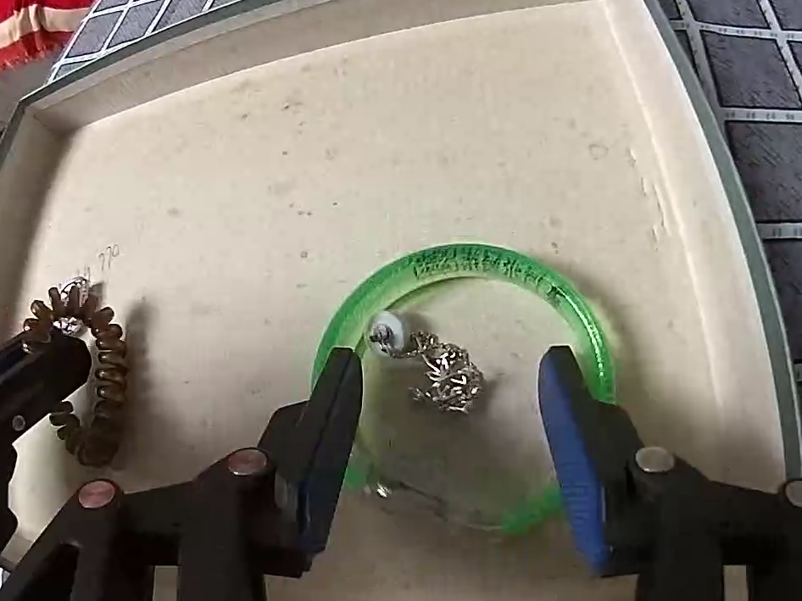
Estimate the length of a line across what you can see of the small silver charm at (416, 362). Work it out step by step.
True span ≈ 3.3 cm
Opposite edges: (368, 339), (479, 393)
Apparent span = √((479 − 368)² + (393 − 339)²) = 123 px
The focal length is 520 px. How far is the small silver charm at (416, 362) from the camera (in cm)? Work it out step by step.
Distance from the camera = focal length × true span / apparent span = 520 × 3.3 / 123 = 14.0 cm
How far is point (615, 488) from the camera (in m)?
0.071
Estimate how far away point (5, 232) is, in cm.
18.6
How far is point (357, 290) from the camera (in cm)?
13.8
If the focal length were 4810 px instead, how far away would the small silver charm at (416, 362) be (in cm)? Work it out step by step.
Distance from the camera = focal length × true span / apparent span = 4810 × 3.3 / 123 = 129.0 cm
